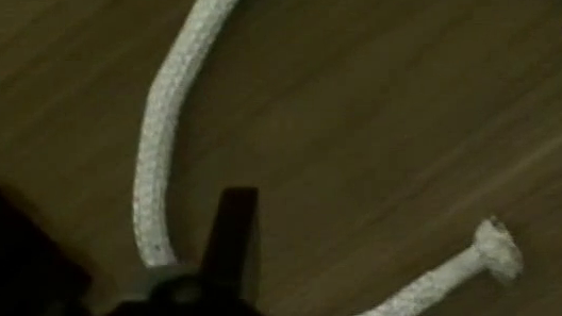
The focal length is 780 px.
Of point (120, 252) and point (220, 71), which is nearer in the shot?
point (220, 71)

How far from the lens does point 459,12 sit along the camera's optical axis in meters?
0.325

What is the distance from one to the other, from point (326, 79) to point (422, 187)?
0.221 feet

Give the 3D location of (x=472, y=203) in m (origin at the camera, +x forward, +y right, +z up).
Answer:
(0.355, 0.088, -0.021)

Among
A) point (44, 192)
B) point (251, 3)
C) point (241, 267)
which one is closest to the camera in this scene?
point (241, 267)

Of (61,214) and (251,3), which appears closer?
(251,3)

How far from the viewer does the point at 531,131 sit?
1.129 ft

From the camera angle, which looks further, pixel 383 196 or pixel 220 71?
pixel 383 196

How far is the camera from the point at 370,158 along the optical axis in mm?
346

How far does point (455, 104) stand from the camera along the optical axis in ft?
1.110

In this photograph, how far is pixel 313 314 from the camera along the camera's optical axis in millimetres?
375

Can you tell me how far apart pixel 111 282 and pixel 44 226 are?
4.0 centimetres

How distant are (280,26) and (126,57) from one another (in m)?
0.066

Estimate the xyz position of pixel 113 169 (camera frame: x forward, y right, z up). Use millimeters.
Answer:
(347, -73, -5)

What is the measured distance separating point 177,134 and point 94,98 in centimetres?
3.8

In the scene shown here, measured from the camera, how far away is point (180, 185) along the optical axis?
1.145 feet

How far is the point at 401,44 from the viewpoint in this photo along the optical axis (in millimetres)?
329

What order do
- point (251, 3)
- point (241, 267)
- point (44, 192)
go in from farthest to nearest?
point (44, 192)
point (251, 3)
point (241, 267)

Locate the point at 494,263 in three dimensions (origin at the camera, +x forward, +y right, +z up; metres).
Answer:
(0.355, 0.097, -0.048)

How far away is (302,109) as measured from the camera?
337 mm

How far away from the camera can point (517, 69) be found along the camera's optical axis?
334mm

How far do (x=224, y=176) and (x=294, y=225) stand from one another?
40 millimetres

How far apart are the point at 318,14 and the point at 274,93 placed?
0.039 m
